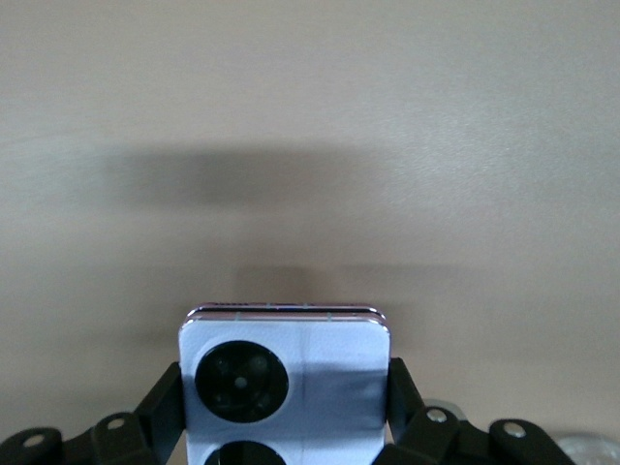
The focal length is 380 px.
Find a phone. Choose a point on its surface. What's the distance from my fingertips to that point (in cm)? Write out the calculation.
Where the fingertips would meet: pixel (287, 370), depth ≈ 16.4 cm
Phone: pixel (285, 380), depth ≈ 13.5 cm
Ahead = object depth - fingertip depth = 13.5 - 16.4 = -2.9 cm
Right of the fingertips ≈ 0.1 cm
Down from the fingertips ≈ -0.7 cm
Straight-line distance = sqrt(ahead^2 + right^2 + down^2) = sqrt((-2.9)^2 + 0.1^2 + (-0.7)^2) = 3.0 cm
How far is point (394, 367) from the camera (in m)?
0.14
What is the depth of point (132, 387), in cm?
21.8
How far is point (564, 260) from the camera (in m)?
0.19
